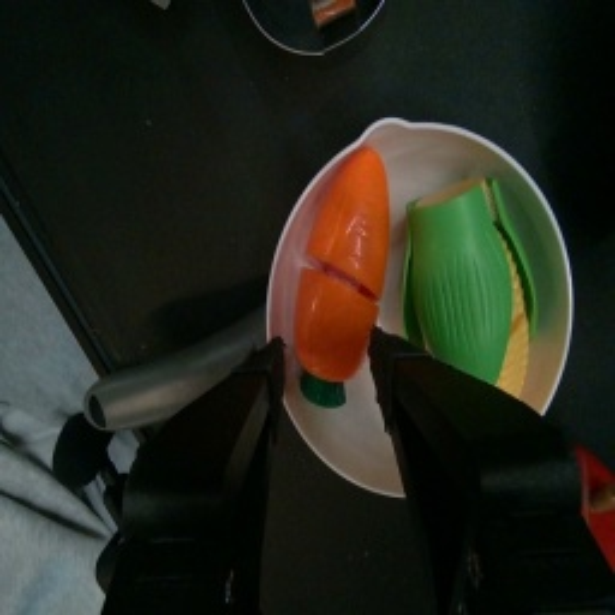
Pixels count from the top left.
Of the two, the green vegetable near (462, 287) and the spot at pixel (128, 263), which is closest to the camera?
green vegetable near (462, 287)

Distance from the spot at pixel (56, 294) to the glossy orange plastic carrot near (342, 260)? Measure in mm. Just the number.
170

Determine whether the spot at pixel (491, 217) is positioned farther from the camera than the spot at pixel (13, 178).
no

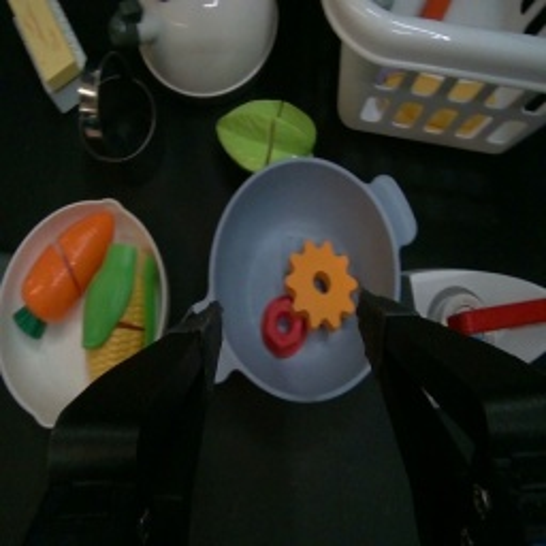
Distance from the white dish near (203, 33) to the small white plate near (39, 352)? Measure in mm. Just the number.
211

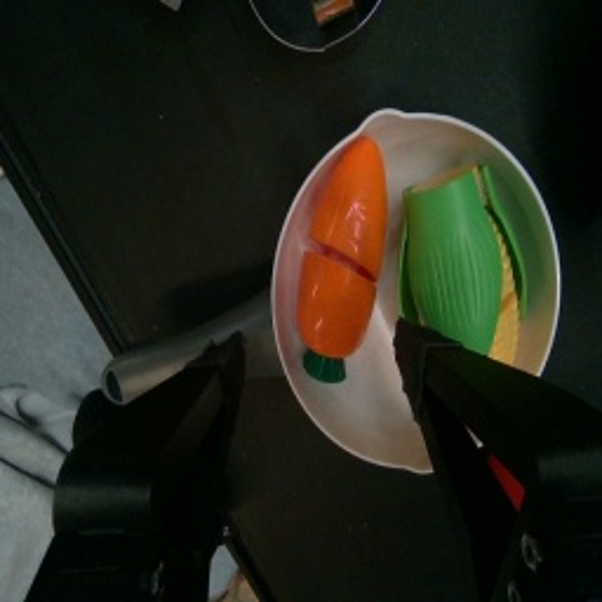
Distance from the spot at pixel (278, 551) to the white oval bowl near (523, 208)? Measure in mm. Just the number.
217

